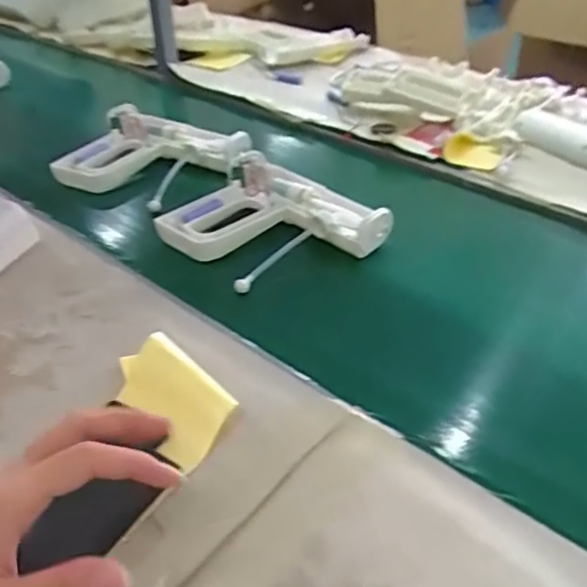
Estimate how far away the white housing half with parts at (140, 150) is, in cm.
82.6
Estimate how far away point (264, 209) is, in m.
0.67
